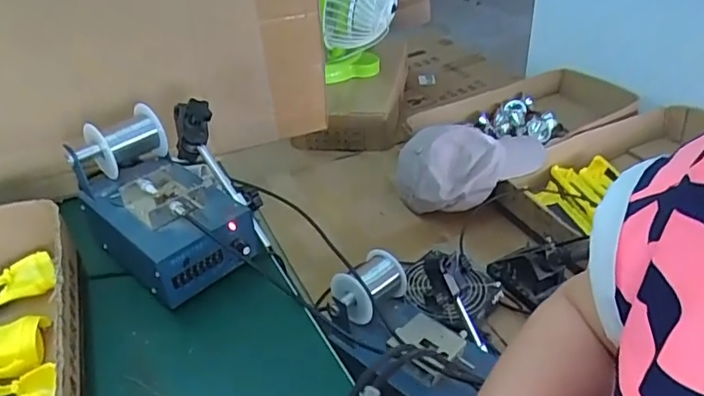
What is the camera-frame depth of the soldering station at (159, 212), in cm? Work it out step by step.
Opposite edges: (134, 106), (208, 287)
Actual span parallel to the image plane ≈ 21.9 cm
Apparent span = √((208 - 134)² + (287 - 106)²) = 196 px
Focal length ≈ 550 px
Depth = focal length × actual span / apparent span = 550 × 21.9 / 196 = 61.5 cm
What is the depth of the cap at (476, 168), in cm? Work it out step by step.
Opposite edges: (396, 167), (546, 159)
Actual span parallel to the image plane ≈ 26.1 cm
Apparent span = √((546 - 396)² + (167 - 159)²) = 150 px
Depth = focal length × actual span / apparent span = 550 × 26.1 / 150 = 95.7 cm
